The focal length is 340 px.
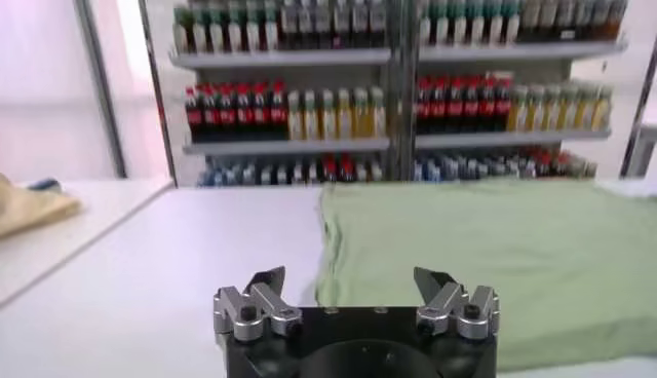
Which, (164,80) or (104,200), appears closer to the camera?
(104,200)

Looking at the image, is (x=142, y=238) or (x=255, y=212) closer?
(x=142, y=238)

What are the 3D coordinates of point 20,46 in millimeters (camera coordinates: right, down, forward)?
(-1775, -848, 1936)

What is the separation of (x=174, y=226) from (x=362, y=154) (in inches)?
50.51

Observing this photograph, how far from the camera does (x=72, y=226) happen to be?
533 mm

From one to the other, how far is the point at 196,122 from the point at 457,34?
115.5 centimetres

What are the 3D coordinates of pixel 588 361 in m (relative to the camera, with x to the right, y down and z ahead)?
(0.210, 0.134, 0.271)

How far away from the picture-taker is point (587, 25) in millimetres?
1394

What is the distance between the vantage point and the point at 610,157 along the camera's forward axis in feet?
5.88

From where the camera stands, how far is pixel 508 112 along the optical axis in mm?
1479

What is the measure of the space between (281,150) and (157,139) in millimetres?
1198

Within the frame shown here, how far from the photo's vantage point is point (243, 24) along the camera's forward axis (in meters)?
1.36

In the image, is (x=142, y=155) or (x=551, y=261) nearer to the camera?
(x=551, y=261)

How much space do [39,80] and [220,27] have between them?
4.717 ft

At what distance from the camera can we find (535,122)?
1.48 metres

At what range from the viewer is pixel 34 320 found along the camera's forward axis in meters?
0.33

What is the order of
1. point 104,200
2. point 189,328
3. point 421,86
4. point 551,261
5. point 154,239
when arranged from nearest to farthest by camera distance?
point 189,328 → point 551,261 → point 154,239 → point 104,200 → point 421,86

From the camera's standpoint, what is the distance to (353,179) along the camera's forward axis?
1559mm

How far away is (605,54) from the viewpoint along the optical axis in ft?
4.63

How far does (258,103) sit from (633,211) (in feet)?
4.15

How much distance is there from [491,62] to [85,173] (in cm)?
251.1

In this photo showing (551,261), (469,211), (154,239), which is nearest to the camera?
(551,261)

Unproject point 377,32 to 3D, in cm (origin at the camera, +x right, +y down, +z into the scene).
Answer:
(20.2, -67.0, 139.7)
